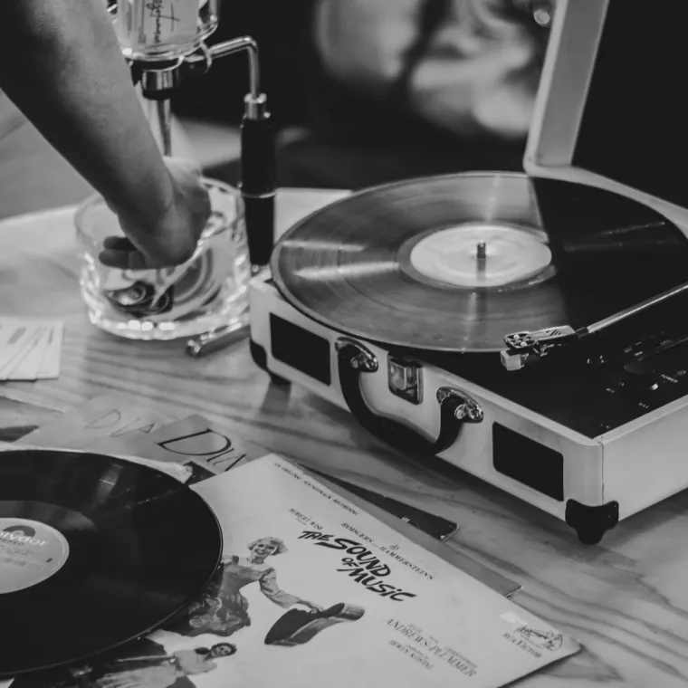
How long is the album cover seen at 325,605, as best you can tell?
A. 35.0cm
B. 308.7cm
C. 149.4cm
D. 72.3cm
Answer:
A.
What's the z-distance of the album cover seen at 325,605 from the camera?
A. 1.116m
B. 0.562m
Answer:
A.
